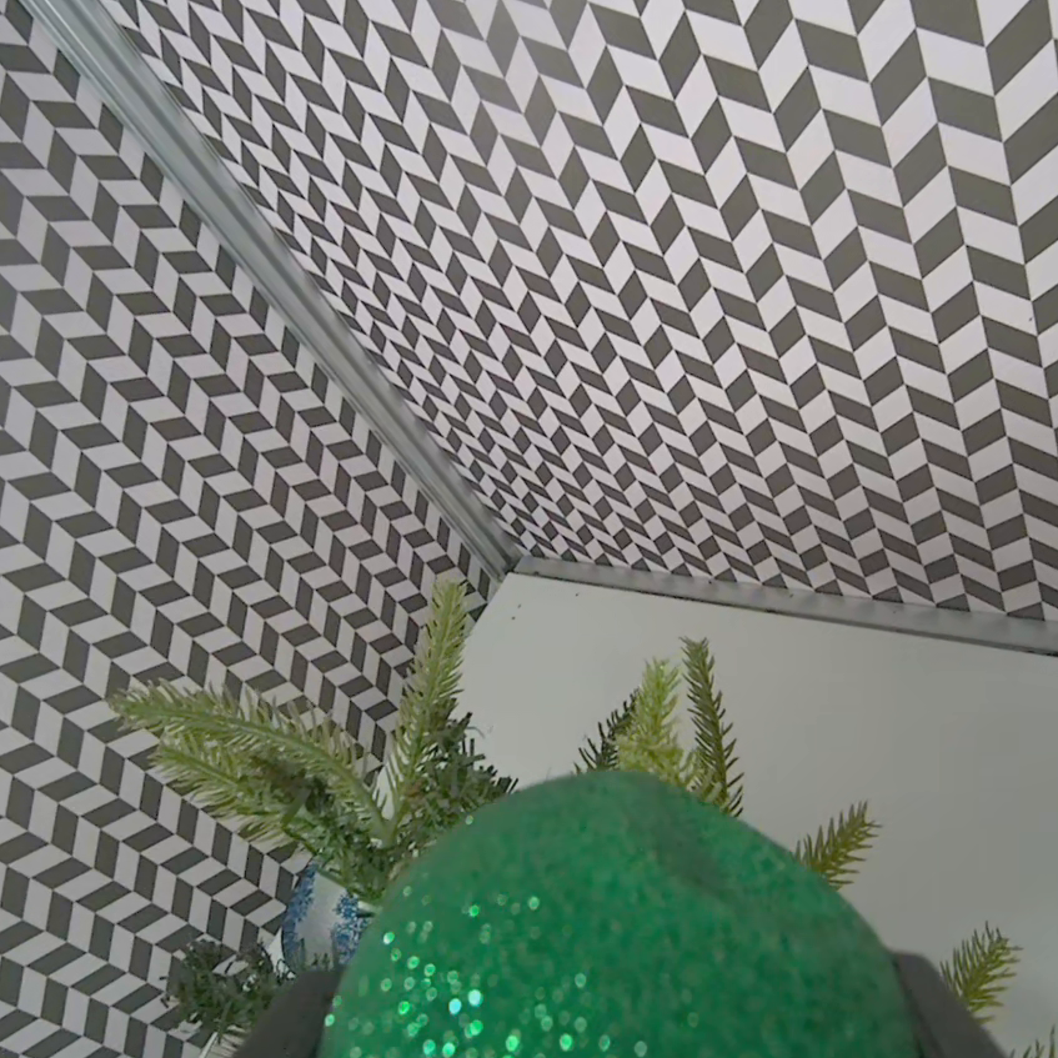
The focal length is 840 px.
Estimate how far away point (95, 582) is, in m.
0.65
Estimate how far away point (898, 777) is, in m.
0.54
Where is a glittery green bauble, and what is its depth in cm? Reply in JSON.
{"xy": [620, 1056], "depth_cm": 6.5}
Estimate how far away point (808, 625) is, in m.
0.64
